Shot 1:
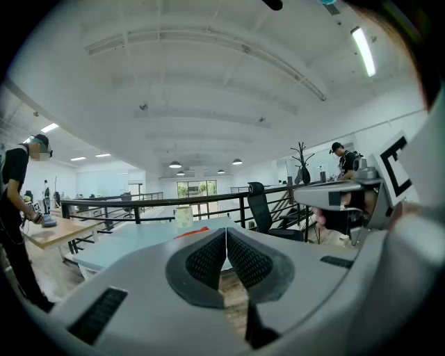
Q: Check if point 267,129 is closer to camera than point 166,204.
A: No
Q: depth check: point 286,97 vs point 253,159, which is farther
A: Point 253,159
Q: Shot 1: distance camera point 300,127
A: 11.6 feet
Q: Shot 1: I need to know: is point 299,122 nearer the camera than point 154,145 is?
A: Yes
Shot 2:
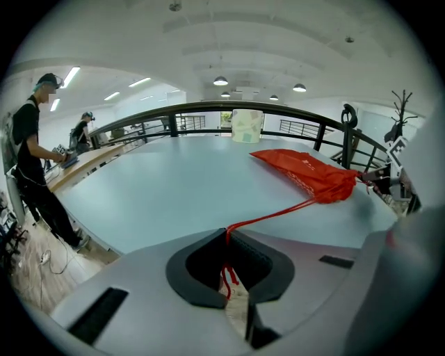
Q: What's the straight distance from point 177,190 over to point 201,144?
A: 1.2 feet
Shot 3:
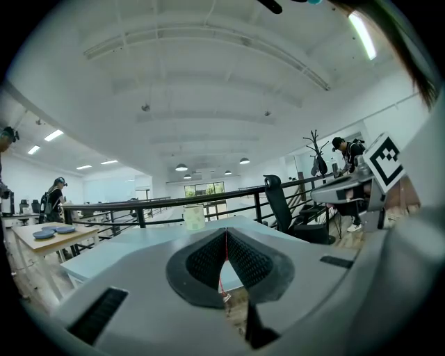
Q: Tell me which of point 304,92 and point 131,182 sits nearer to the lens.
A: Point 304,92
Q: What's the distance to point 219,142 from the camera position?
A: 16.4 feet
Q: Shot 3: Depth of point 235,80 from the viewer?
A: 7.2 feet
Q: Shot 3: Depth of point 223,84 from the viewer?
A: 7.4 feet
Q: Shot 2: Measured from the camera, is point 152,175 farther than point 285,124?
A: No
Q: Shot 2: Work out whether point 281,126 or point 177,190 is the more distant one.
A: Point 281,126
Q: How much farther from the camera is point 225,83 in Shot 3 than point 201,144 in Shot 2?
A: 5.5 feet
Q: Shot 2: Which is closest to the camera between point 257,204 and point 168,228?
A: Point 168,228
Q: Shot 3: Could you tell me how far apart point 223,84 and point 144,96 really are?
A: 7.1 feet
